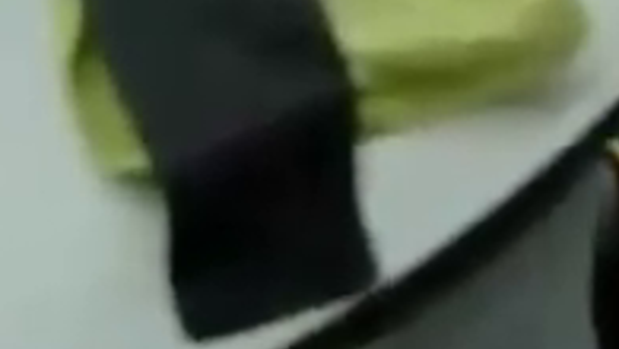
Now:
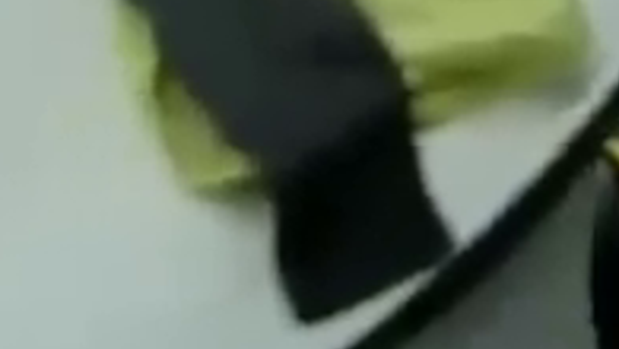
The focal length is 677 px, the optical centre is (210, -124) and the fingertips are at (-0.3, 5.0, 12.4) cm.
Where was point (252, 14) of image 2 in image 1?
out of view
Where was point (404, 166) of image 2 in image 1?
[338, 179]
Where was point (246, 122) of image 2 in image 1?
[160, 109]
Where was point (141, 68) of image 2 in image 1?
[66, 36]
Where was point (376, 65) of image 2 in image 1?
[320, 57]
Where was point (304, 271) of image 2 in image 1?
[197, 284]
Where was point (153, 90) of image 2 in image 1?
[74, 62]
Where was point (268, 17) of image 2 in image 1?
out of view
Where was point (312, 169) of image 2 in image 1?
[221, 175]
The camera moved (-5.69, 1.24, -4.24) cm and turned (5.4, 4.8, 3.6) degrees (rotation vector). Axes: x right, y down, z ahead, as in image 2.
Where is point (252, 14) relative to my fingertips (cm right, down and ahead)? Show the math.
Same point in image 1: out of view, so can't triangulate
Depth: about 38.6 cm
Right of the camera = (x - centre x) * depth / focal length = (252 - 210) * 38.6 / 677 = 2.4 cm
Down from the camera = (y - centre y) * depth / focal length = (14 - (-124)) * 38.6 / 677 = 7.9 cm
From the fingertips = (right, down, depth) - fingertips = (2.4, 7.9, 38.6) - (-0.3, 5.0, 12.4) = (2.7, 2.9, 26.2) cm
Between the fingers? no
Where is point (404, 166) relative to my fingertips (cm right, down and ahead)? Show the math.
Same point in image 1: (338, 179)
Lens distortion: too large to triangulate
Depth: about 31.6 cm
Right of the camera: about 10.0 cm
Down from the camera: about 15.0 cm
From the fingertips = (right, down, depth) - fingertips = (10.0, 15.0, 31.6) - (-0.3, 5.0, 12.4) = (10.3, 10.0, 19.2) cm
Between the fingers? no
